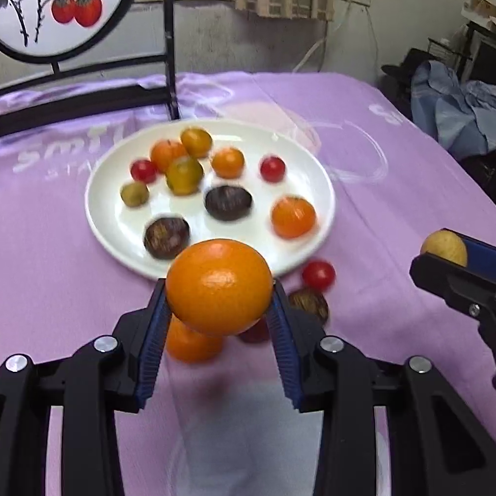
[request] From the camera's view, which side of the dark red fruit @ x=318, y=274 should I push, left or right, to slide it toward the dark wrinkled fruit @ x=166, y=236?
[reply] Right.
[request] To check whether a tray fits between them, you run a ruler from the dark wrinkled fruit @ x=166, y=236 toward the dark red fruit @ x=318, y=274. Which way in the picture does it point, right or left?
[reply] Right.
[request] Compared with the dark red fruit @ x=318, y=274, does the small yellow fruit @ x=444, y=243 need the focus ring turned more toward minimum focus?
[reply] Yes.
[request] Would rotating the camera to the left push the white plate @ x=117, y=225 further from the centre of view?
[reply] No.
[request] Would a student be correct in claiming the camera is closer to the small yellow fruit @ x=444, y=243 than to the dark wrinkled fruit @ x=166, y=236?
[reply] Yes.
